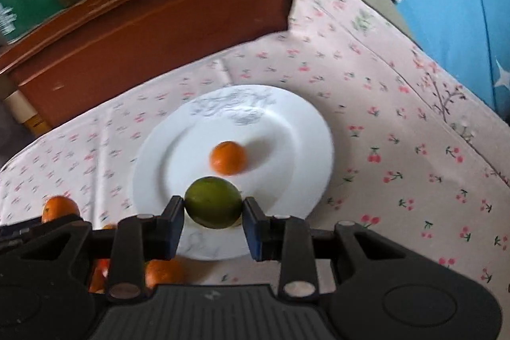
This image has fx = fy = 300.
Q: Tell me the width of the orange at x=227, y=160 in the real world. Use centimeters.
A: 3.4 centimeters
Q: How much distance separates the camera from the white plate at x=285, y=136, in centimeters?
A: 28.9 centimeters
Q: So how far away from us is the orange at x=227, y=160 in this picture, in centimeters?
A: 26.7 centimeters
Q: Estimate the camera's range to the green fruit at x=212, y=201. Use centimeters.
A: 13.8 centimeters
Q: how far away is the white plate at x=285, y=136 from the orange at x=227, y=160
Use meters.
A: 0.066 meters
